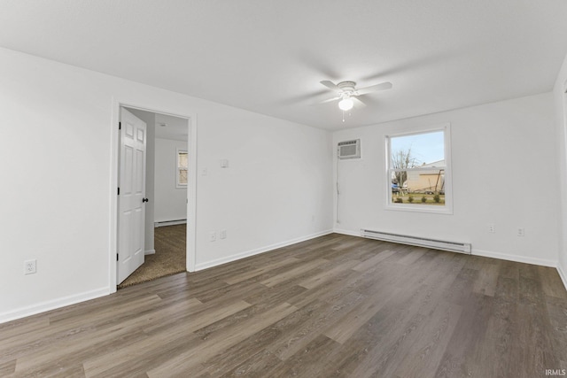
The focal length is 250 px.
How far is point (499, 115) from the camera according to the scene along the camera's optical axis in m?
3.70

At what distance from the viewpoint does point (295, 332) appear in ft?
6.47

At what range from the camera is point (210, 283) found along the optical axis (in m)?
2.94

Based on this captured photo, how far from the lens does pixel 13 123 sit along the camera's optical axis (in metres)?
2.20

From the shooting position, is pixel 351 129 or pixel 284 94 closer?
pixel 284 94

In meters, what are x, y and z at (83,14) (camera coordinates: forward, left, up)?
(1.76, 1.43, 1.25)

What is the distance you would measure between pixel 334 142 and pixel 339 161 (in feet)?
1.59

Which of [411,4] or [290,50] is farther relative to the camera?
[290,50]

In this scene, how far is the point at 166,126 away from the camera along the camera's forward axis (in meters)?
5.58

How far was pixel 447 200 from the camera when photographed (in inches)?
166

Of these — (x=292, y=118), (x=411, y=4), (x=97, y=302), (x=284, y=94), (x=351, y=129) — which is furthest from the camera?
(x=351, y=129)

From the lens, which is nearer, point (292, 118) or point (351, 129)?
point (292, 118)

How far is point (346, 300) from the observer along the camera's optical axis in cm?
250

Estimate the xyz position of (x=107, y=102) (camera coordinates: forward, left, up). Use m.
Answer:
(2.67, 1.91, 0.94)

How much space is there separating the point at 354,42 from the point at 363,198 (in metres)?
3.65

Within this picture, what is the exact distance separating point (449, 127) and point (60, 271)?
221 inches

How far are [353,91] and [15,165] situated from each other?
3449mm

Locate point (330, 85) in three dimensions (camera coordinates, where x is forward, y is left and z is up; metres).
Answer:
(2.64, -0.51, 1.11)

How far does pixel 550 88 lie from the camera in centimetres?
319

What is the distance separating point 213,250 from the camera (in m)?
3.58

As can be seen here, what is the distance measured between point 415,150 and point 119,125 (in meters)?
4.80

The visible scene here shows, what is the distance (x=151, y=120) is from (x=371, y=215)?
14.8 ft

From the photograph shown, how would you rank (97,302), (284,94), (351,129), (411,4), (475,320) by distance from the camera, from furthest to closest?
1. (351,129)
2. (284,94)
3. (97,302)
4. (475,320)
5. (411,4)
